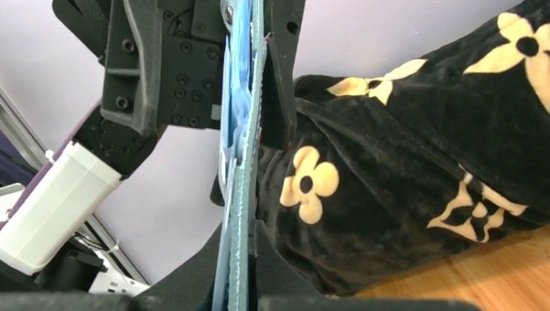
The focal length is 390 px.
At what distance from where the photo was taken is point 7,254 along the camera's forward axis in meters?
0.378

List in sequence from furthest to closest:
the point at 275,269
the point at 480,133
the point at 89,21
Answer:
the point at 480,133
the point at 89,21
the point at 275,269

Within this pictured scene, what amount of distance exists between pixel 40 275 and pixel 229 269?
413 millimetres

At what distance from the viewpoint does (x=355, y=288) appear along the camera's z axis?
2.077 feet

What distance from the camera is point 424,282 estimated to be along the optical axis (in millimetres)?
621

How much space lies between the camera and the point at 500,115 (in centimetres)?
53.0

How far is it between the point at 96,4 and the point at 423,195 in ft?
1.465

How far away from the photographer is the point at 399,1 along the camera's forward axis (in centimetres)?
64.1

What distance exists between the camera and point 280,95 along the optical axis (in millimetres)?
177

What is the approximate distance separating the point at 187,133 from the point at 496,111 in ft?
1.546

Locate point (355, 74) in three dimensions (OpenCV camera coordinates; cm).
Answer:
(13.6, -13.6, 68.4)

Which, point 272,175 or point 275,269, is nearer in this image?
point 275,269

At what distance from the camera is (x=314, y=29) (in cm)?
64.4

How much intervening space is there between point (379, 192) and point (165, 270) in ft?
1.632

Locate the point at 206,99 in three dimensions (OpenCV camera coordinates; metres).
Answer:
(-0.040, -0.032, 0.228)

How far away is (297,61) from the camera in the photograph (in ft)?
2.173

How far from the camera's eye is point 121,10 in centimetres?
20.0

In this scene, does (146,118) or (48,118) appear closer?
(146,118)

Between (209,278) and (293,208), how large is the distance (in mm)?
507

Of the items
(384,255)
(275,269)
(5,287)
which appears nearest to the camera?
(275,269)

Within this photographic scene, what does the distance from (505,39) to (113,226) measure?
729 mm

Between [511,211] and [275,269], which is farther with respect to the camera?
[511,211]

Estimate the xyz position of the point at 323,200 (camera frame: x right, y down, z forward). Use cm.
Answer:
(6.9, 6.6, 56.6)
